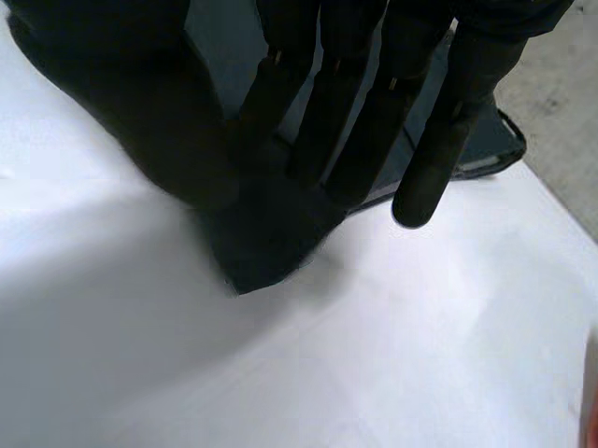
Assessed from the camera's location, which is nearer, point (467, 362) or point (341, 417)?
point (341, 417)

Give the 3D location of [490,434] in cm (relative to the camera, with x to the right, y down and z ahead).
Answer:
(10.3, 11.3, 19.3)

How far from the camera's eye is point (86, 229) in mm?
141

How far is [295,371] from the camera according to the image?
0.154 metres

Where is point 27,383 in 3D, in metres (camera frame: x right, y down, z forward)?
(-0.079, 0.048, 0.107)

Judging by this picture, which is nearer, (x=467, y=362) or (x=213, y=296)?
(x=213, y=296)

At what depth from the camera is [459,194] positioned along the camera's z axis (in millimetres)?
345

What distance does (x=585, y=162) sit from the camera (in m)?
0.517

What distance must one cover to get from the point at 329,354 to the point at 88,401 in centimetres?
9.6

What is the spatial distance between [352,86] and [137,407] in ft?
0.425

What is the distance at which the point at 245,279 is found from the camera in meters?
0.163

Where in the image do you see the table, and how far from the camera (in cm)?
(374, 355), 18.1 cm

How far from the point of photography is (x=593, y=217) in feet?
1.728

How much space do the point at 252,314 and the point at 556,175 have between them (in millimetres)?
570

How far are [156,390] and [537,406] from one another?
232 mm

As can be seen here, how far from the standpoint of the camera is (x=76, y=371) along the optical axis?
0.376 ft

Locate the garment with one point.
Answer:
(272, 234)

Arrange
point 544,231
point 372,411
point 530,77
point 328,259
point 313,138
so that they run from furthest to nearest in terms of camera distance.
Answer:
point 530,77
point 544,231
point 328,259
point 372,411
point 313,138

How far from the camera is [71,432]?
0.106 meters
